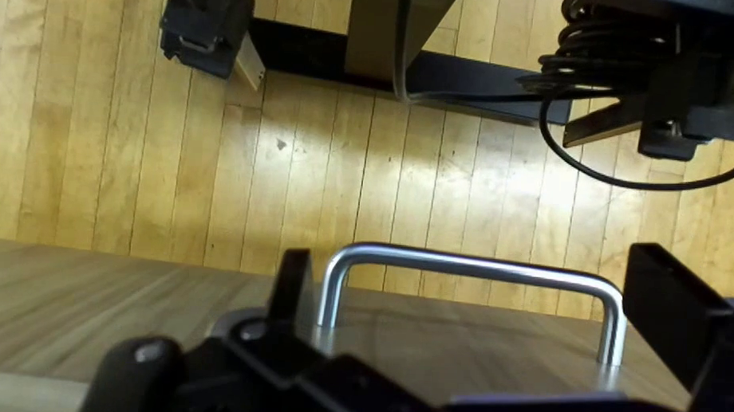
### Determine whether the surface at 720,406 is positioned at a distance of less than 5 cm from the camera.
nope

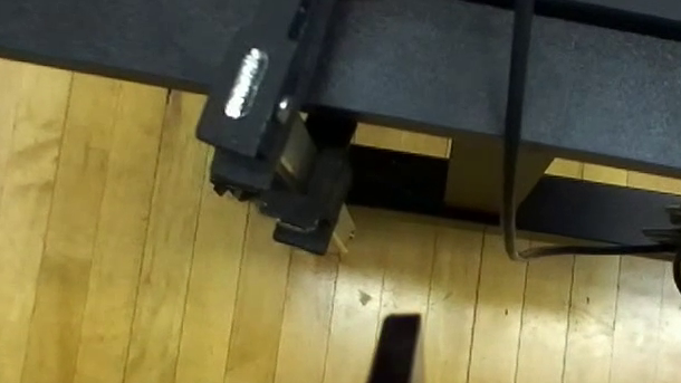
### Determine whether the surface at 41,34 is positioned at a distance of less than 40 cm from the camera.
yep

